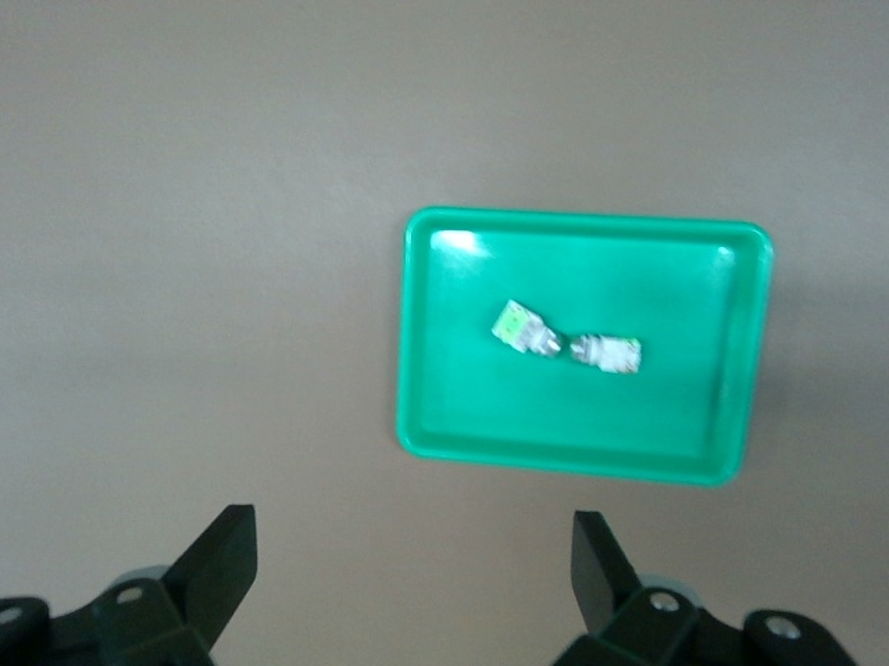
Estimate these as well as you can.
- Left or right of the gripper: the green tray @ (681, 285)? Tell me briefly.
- My answer: right.
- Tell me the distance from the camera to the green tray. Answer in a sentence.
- The camera is 516 mm from the green tray.
